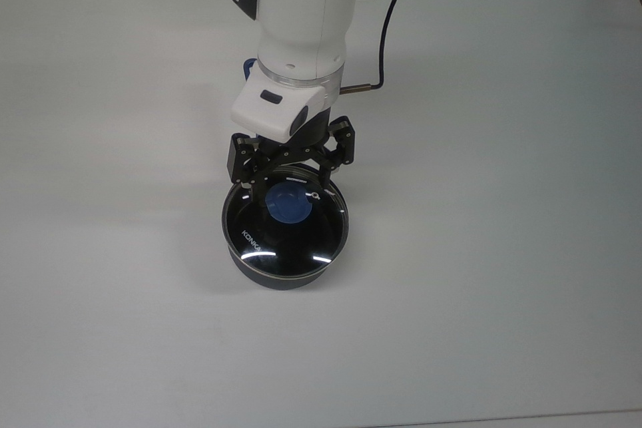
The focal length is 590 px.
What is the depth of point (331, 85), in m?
0.58
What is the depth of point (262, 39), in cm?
56.8
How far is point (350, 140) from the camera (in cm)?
69.0
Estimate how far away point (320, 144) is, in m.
0.68
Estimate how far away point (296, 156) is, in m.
0.69
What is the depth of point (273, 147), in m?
0.67
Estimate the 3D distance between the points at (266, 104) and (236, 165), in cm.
13.1
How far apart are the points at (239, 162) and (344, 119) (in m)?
0.13
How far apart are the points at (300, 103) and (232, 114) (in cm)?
6.7
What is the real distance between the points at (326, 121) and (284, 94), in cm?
9.0
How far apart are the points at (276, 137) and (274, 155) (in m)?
0.12
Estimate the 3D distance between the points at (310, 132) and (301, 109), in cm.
7.0
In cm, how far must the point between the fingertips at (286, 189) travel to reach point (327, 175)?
5.7
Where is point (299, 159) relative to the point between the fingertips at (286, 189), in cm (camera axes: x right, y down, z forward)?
1.1, -3.5, -5.7
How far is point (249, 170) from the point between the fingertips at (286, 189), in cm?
6.9
